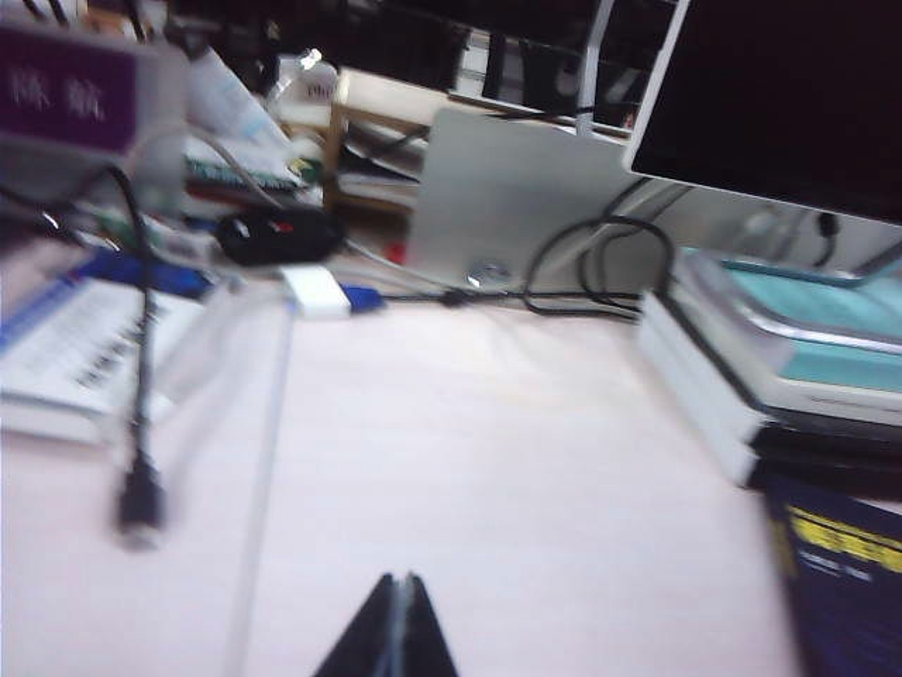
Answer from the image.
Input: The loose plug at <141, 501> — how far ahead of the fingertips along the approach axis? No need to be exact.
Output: About 161 mm
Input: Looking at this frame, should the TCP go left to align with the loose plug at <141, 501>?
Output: Yes
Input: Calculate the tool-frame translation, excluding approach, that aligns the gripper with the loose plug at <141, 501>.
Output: Left by 143 mm, down by 133 mm
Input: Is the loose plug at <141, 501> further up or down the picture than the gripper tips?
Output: Up
